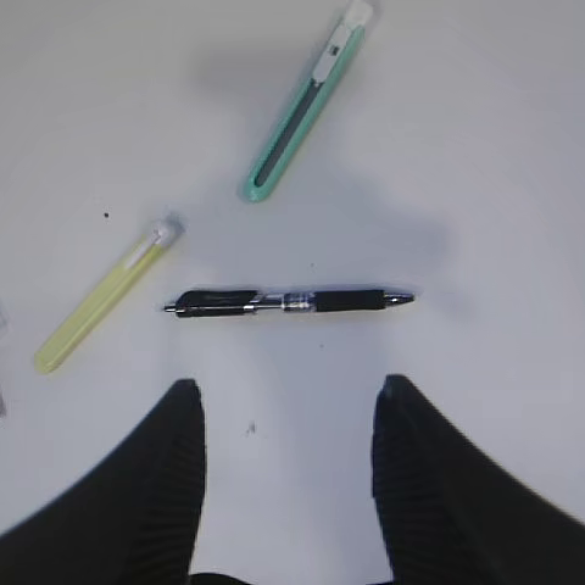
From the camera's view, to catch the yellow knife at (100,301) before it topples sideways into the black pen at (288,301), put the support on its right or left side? Right
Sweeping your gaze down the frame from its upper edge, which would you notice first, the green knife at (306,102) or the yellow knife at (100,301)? The green knife
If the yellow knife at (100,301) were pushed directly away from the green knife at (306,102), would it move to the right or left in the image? Left
